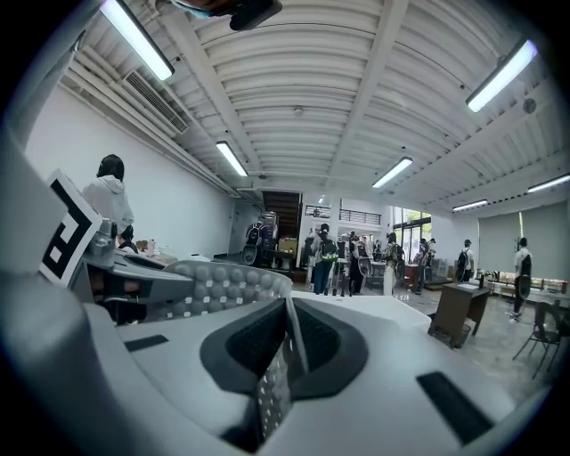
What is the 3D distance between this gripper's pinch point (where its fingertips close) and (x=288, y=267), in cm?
358.5

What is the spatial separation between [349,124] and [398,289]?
4.13 meters

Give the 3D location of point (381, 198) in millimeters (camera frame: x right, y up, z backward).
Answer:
(2723, 936, -3413)

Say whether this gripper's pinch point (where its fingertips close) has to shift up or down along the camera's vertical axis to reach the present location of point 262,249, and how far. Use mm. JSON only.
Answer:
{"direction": "down", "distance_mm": 404}

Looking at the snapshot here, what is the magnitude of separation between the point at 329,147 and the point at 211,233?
370.5cm

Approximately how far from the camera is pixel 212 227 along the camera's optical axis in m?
3.66

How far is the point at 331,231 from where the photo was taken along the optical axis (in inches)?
140.00

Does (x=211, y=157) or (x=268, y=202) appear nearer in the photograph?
(x=211, y=157)

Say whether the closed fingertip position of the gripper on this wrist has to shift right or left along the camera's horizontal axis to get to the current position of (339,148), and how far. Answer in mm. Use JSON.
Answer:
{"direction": "right", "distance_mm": 867}

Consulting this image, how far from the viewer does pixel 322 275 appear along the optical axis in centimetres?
268.3

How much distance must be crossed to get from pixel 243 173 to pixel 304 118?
1.62 meters

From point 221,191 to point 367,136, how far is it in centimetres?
398.4

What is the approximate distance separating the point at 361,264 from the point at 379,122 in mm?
2704

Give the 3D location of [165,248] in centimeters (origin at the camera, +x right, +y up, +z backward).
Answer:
(-248.3, -37.9, -214.0)

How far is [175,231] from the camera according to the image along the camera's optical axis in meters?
2.38

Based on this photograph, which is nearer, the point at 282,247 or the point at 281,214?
the point at 282,247

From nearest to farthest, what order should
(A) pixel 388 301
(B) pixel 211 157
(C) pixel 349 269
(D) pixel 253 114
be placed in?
(A) pixel 388 301 < (D) pixel 253 114 < (B) pixel 211 157 < (C) pixel 349 269

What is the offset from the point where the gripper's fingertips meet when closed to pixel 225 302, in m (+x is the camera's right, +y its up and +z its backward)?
(-0.087, -0.056, -0.072)

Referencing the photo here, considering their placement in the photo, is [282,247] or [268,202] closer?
[282,247]

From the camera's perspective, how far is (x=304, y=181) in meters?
3.58

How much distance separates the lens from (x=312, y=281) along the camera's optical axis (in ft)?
10.09

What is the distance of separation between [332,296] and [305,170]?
2.68m

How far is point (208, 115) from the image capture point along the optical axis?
145.8cm

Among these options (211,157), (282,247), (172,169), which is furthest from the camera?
(282,247)

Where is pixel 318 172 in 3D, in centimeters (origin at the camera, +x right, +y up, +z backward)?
(71.3, 137.0, -299.7)

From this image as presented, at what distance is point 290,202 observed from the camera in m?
4.24

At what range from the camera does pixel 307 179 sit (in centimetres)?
344.7
